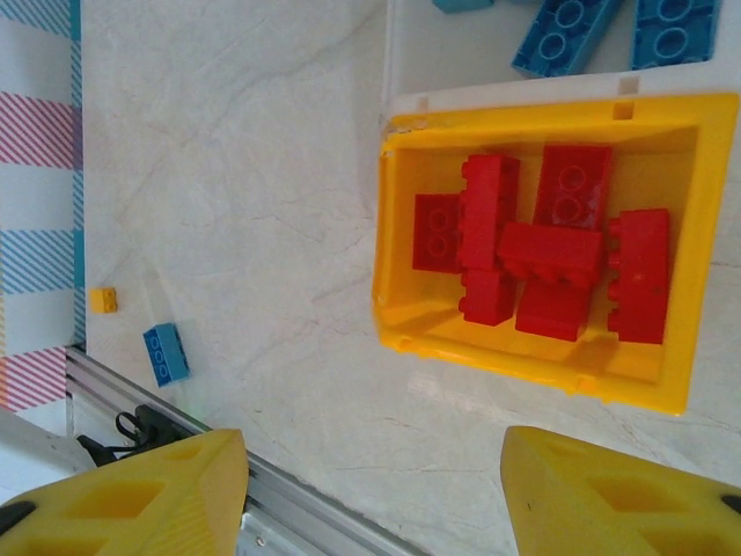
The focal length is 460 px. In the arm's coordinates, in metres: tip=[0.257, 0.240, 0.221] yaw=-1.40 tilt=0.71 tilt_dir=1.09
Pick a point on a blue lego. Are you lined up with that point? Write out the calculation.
Blue lego: pixel (567, 29)
Going straight down, the gripper lands at: (558, 330)
Error right in the picture ~ 0.001 m
Error up in the picture ~ 0.155 m
Picture right, in the arm's axes = (cos(yaw), sin(yaw)) = (cos(-1.40), sin(-1.40)) = (0.170, -0.985)
Picture up, in the arm's axes = (-sin(yaw), cos(yaw)) = (0.985, 0.170)
Move = error right * picture right + error up * picture up = 0.001 * (0.170, -0.985) + 0.155 * (0.985, 0.170) = (0.153, 0.025) m
Target = tip + move = (0.257, 0.240) + (0.153, 0.025) = (0.410, 0.265) m
Distance to move = sqrt(0.153**2 + 0.025**2) = 0.155 m
Lined up (within 0.02 m)? 0.155 >= 0.02, so no
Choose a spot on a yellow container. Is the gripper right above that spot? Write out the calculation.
Yellow container: pixel (669, 141)
Going straight down, the gripper lands at: (558, 330)
Error right in the picture ~ 0.047 m
Error up in the picture ~ 0.088 m
Picture right, in the arm's axes = (cos(yaw), sin(yaw)) = (cos(-1.40), sin(-1.40)) = (0.170, -0.985)
Picture up, in the arm's axes = (-sin(yaw), cos(yaw)) = (0.985, 0.170)
Move = error right * picture right + error up * picture up = 0.047 * (0.170, -0.985) + 0.088 * (0.985, 0.170) = (0.095, -0.031) m
Target = tip + move = (0.257, 0.240) + (0.095, -0.031) = (0.352, 0.209) m
Distance to move = sqrt(0.095**2 + (-0.031)**2) = 0.100 m
Lined up (within 0.02 m)? 0.100 >= 0.02, so no
